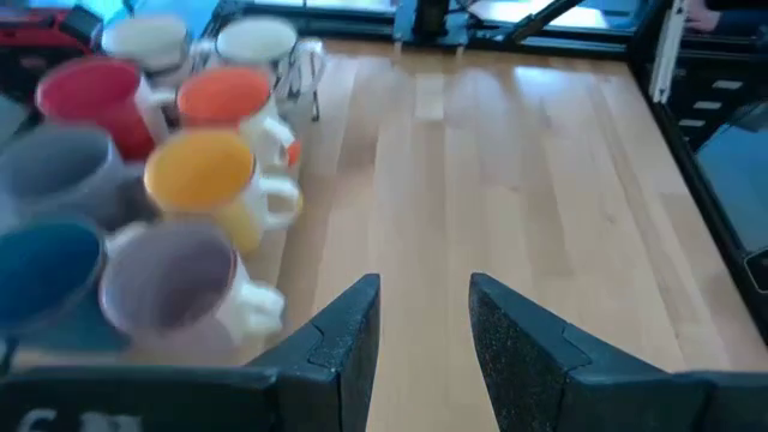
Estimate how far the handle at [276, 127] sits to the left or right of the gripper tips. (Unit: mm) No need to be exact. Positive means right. -113
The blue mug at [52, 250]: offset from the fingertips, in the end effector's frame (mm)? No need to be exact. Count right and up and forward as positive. -254, -60, 157
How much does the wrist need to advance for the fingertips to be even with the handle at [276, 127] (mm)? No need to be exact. 268
